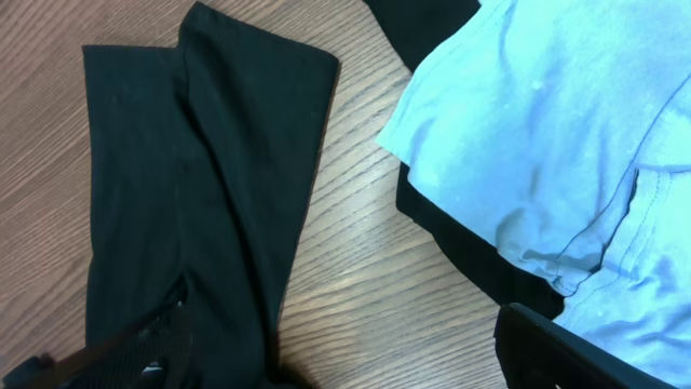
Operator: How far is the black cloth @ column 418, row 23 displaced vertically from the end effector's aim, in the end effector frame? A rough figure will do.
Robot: Around 0.08 m up, I think.
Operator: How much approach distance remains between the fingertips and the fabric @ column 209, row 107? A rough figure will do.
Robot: About 0.22 m.
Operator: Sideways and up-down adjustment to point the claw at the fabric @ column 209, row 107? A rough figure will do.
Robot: About 0.11 m to the left and 0.02 m up.
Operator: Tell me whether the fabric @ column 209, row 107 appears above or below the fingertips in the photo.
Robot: The fabric @ column 209, row 107 appears above the fingertips in the photo.
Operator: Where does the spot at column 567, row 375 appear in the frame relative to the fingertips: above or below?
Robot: The spot at column 567, row 375 appears below the fingertips in the frame.
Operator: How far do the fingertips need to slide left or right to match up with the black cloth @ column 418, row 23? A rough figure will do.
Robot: My estimate is 0.05 m to the right.
